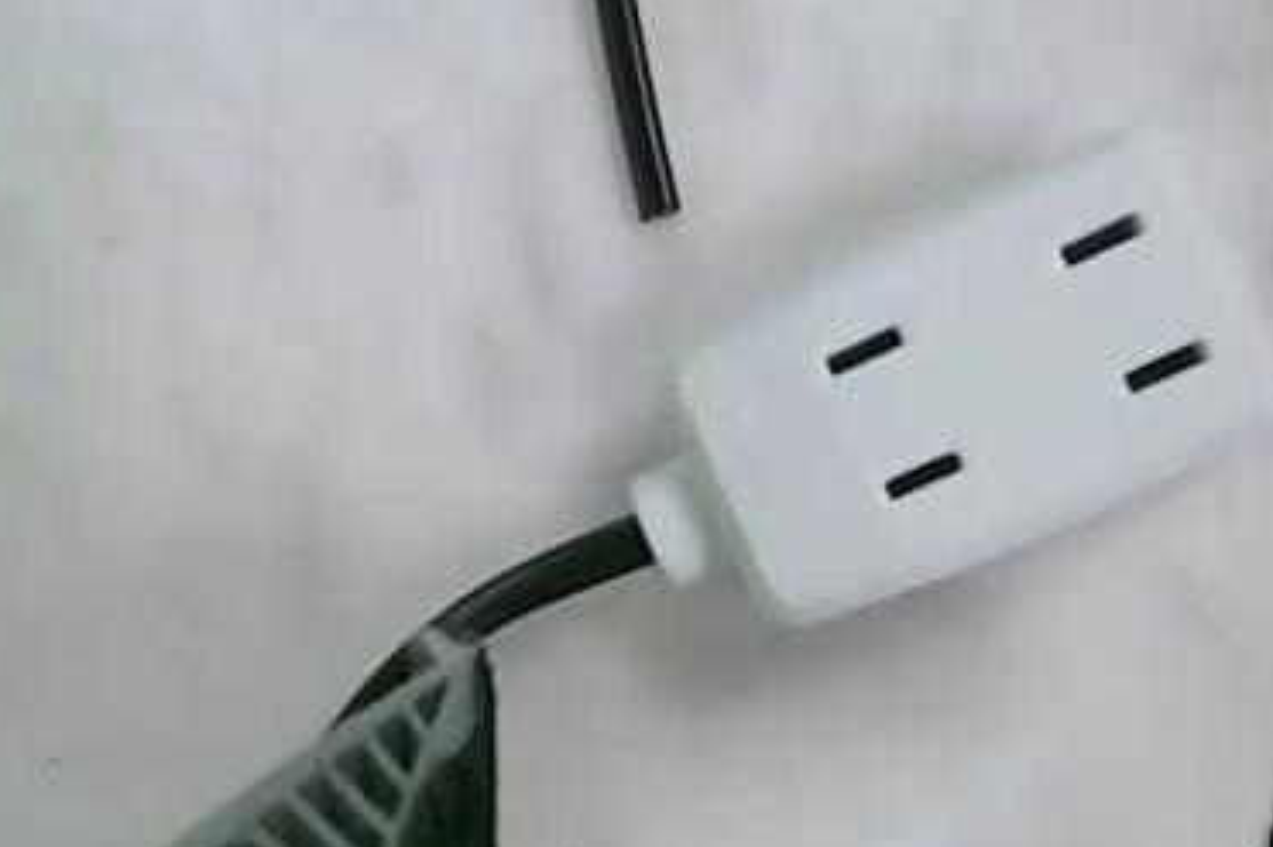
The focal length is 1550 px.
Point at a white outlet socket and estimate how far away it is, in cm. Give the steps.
Position in the image: (983, 382)
Edge pixels: (641, 523), (1236, 265)
Apparent size = sqrt((1236 - 641)^2 + (523 - 265)^2) = 649 px
True size: about 5.5 cm
Distance from the camera = focal length * true size / apparent size = 1550 * 5.5 / 649 = 13.1 cm
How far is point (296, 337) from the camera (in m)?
0.160
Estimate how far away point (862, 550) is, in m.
0.132
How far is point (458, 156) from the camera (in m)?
0.158
